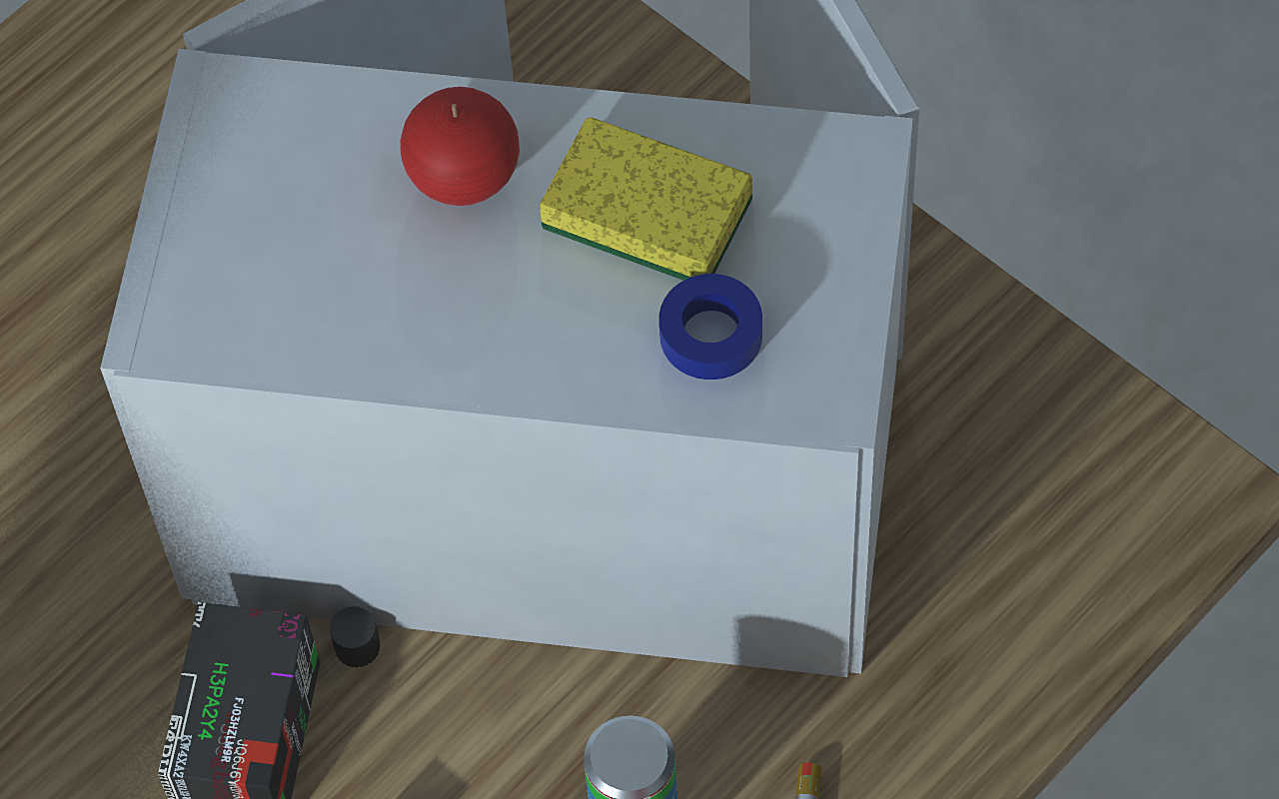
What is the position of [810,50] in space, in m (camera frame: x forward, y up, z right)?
(2.098, 0.217, 0.106)

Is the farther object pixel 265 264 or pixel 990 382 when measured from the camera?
pixel 990 382

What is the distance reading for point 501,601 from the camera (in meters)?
2.10

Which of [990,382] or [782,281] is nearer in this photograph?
[782,281]

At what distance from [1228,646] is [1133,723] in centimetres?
10.8

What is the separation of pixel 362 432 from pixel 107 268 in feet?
1.42

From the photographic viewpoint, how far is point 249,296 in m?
1.93

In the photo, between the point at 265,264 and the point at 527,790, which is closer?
the point at 265,264

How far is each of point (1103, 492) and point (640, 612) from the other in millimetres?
323

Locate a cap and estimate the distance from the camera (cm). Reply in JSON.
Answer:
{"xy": [355, 636], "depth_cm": 211.8}

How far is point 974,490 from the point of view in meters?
2.19

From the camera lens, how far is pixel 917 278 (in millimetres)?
2265

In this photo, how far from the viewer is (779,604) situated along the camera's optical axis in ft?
6.71

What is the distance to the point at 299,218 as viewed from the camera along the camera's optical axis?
195.0 centimetres

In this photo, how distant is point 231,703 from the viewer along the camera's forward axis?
205.1 cm

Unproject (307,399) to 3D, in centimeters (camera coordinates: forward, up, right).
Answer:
(189.6, 0.0, -18.6)

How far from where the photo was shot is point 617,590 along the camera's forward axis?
6.759ft

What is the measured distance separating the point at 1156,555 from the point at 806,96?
0.37 meters
